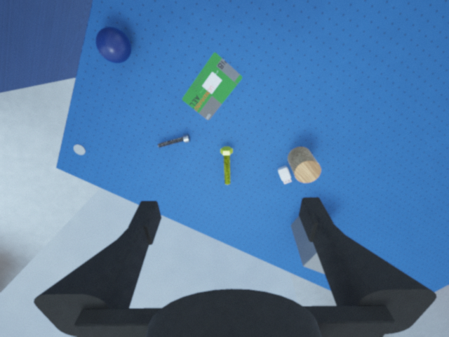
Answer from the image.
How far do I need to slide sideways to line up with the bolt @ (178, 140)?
It's 8.1 centimeters to the left.
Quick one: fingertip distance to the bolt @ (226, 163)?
Around 24.4 centimeters, I'd say.
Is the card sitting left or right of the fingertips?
Going by the photo, left.
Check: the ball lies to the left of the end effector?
Yes.
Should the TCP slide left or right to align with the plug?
right
